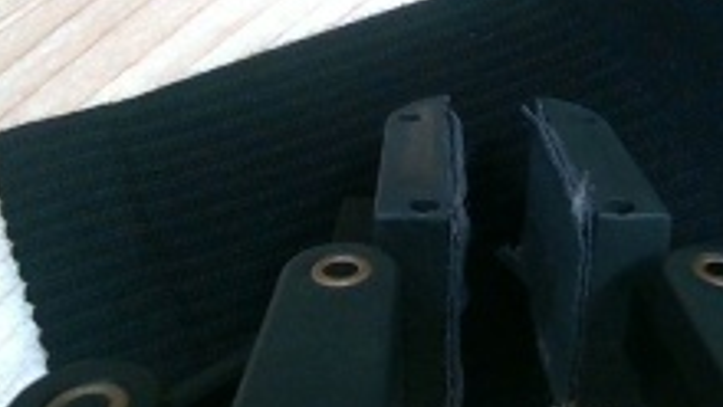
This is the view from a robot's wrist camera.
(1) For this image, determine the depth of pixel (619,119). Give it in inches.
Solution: Its depth is about 4.0 in.
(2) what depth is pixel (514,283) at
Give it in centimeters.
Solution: Maybe 9.4 cm.
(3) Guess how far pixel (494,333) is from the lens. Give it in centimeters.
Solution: 9.2 cm, roughly.
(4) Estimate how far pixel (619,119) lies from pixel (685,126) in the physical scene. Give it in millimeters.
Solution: Around 10 mm, point to point.
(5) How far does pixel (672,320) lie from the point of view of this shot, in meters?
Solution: Depth: 0.065 m.
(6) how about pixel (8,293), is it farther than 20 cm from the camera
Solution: no
